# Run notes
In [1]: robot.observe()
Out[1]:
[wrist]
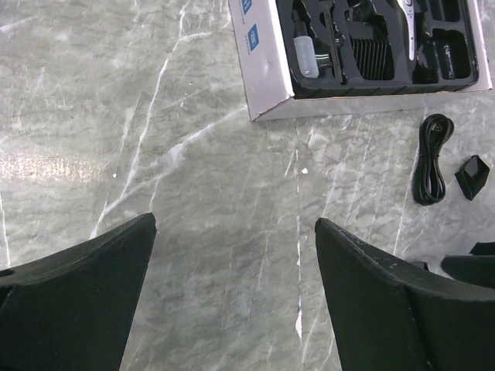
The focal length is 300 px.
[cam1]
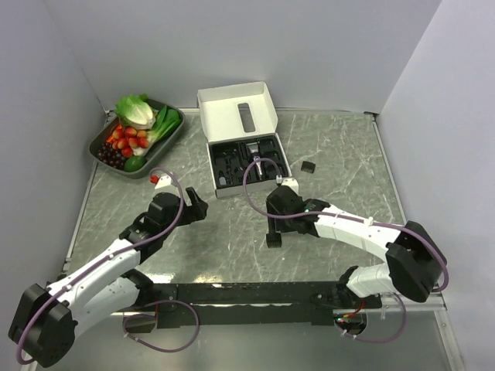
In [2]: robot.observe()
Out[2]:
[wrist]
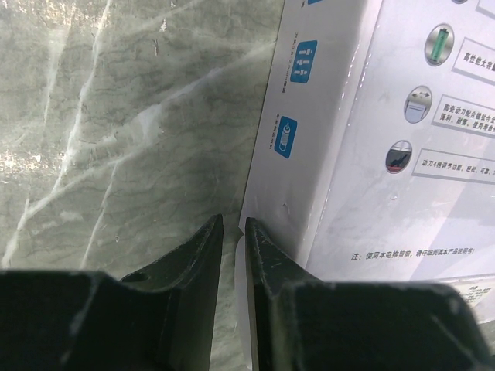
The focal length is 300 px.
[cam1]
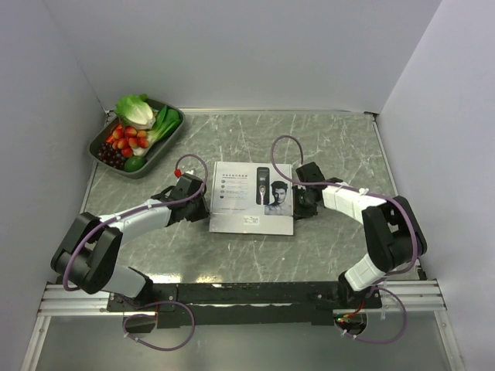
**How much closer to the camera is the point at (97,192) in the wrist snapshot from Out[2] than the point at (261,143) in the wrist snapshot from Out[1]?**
12.9 cm

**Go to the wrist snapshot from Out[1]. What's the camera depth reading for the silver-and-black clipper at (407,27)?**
28.5 cm

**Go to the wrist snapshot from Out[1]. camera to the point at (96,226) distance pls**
20.6 cm

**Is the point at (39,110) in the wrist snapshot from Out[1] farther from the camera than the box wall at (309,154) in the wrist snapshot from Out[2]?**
yes

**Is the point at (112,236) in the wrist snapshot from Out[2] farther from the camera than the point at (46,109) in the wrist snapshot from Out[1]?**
no

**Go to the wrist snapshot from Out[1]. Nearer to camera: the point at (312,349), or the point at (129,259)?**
the point at (129,259)

